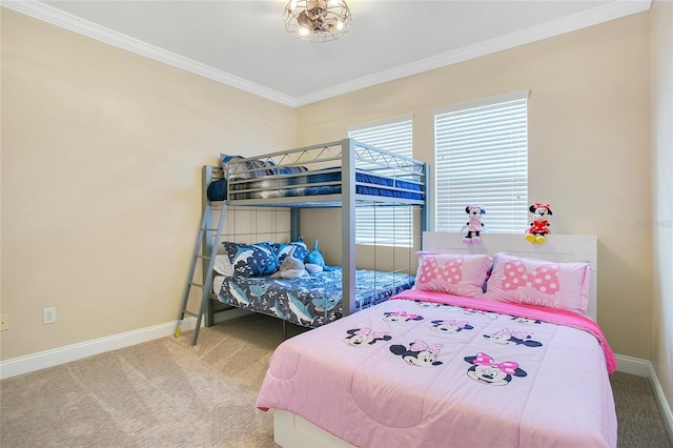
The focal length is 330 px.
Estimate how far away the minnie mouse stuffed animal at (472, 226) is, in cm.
290.8
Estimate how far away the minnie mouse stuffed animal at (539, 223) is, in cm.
260.5
